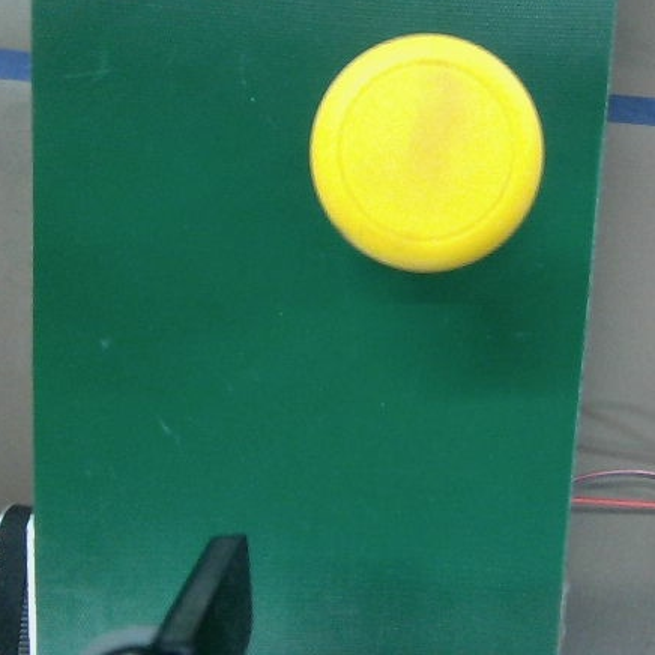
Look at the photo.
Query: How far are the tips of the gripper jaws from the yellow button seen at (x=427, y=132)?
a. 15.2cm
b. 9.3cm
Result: b.
